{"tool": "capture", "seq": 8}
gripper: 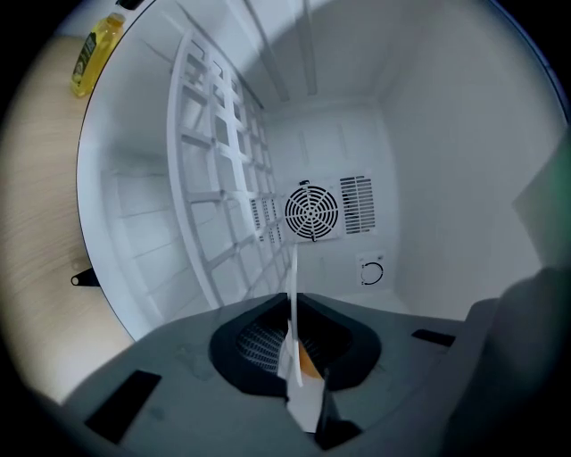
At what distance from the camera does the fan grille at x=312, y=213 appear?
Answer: Close to 19.5 cm.
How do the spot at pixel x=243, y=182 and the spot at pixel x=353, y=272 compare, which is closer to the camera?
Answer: The spot at pixel x=243, y=182 is nearer.
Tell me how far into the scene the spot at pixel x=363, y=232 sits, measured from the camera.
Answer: That's 19.1 cm.
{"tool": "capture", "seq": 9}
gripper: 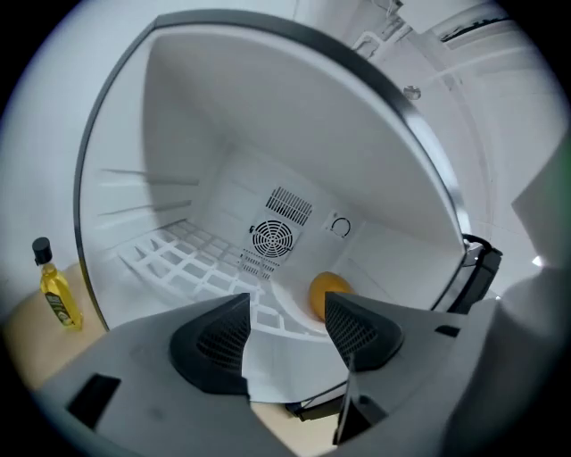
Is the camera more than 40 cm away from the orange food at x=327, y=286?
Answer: No
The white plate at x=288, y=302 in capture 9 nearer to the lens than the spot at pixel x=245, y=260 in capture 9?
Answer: Yes
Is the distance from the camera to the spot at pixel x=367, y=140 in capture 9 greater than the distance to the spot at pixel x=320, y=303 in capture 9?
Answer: No
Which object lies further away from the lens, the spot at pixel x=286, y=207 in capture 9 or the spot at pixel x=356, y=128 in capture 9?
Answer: The spot at pixel x=286, y=207 in capture 9 is the farther one.
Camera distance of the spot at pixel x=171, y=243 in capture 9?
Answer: It's 15.4 cm away.
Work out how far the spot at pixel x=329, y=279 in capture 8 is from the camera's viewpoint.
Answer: Roughly 21.7 cm.
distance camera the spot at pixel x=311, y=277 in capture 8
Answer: Approximately 22.1 cm.
